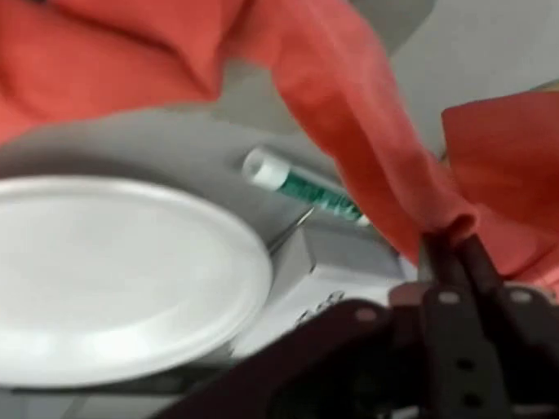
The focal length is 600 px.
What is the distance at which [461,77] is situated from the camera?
306mm

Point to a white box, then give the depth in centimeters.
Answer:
[334,258], 37.7 centimeters

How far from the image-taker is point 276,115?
0.306m

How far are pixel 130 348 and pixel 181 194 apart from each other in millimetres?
188

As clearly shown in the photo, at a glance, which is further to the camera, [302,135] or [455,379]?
[302,135]

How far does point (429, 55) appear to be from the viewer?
0.289 metres

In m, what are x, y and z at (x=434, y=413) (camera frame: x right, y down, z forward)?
(0.022, 0.030, 0.085)

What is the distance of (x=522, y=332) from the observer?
11.0 cm

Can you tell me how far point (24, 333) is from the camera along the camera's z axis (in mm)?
429

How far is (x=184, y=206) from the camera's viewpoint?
1.056ft

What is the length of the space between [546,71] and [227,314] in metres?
0.260

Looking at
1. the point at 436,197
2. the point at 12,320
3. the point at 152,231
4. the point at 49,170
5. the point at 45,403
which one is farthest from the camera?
the point at 45,403

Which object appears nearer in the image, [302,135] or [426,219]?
[426,219]

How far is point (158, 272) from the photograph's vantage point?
0.400 meters

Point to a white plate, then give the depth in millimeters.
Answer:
[53, 279], 385 millimeters

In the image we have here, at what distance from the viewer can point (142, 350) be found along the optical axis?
0.457 meters

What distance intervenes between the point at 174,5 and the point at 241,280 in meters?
0.209

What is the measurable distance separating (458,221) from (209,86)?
0.127 metres

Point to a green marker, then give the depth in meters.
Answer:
(312, 186), 0.345 meters

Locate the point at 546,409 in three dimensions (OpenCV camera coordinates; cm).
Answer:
(4.3, 3.3, 9.5)
